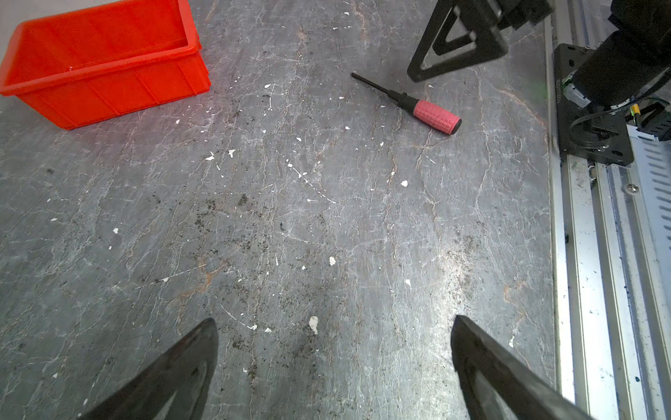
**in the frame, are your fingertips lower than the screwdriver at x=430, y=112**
yes

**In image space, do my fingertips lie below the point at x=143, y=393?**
no

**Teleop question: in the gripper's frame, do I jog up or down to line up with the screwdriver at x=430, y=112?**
up

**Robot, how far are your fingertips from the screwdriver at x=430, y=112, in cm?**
27.5

